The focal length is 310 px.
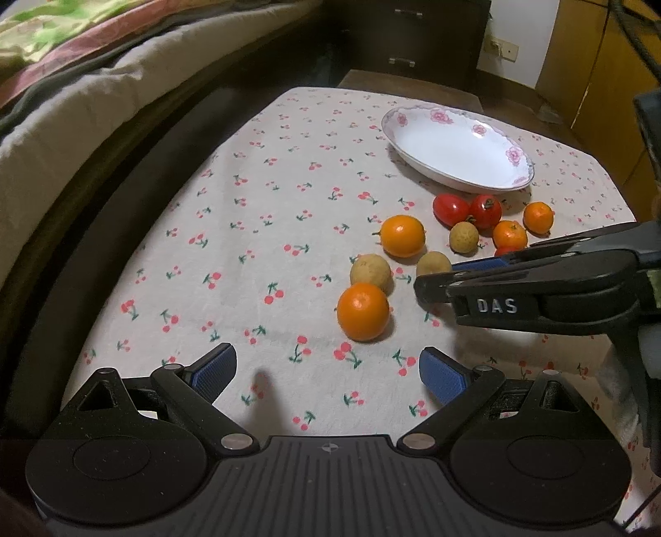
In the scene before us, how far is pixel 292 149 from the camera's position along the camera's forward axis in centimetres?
31.8

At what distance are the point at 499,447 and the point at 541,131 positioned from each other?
148.6cm

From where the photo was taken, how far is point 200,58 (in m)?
0.27

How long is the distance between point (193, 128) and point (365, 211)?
216 mm

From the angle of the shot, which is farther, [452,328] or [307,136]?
[307,136]

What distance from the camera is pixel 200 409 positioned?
0.236 ft

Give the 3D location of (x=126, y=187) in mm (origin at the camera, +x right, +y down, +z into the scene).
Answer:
(-171, -77, 210)

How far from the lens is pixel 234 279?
0.709ft

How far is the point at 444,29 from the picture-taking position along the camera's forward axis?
74.4cm

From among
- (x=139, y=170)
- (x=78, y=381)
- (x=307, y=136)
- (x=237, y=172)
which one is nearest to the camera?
(x=78, y=381)

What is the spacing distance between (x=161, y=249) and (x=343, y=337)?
0.539 ft

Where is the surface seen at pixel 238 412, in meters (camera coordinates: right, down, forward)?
(-0.054, 0.079, 0.165)

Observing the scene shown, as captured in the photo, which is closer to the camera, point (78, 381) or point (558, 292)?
point (558, 292)

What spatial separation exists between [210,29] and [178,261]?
29.1 centimetres

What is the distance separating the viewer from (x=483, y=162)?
0.32 meters

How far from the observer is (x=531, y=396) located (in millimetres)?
70

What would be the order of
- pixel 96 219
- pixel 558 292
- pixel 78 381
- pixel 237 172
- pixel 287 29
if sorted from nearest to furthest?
1. pixel 558 292
2. pixel 78 381
3. pixel 96 219
4. pixel 237 172
5. pixel 287 29

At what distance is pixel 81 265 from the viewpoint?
17.3cm

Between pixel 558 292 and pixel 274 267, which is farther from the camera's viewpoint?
pixel 274 267

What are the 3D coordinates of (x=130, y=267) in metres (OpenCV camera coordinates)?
(-0.163, -0.009, 0.216)

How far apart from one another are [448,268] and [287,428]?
14.5 cm

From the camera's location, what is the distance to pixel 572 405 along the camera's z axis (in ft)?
0.20

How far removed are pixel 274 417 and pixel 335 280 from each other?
0.342ft
